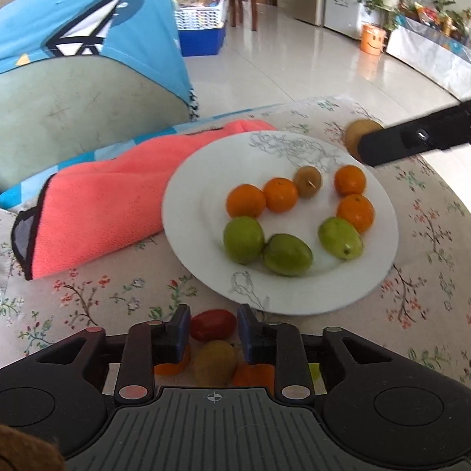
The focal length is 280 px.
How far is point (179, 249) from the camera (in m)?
0.20
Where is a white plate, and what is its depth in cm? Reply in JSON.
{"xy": [253, 157], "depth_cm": 27.3}
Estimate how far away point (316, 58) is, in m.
1.42
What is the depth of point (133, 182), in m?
0.24
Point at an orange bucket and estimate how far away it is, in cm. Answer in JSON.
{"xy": [373, 35], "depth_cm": 145.4}
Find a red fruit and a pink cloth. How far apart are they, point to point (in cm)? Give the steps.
Red fruit: at (210, 325), depth ≈ 16.4 cm
Pink cloth: at (98, 208), depth ≈ 22.4 cm
Gap across the image ≈ 12.7 cm
Depth gap = 22.4 - 16.4 = 6.0 cm
Straight-line distance = sqrt(gap across the image^2 + depth gap^2) = sqrt(12.7^2 + 6.0^2) = 14.0 cm
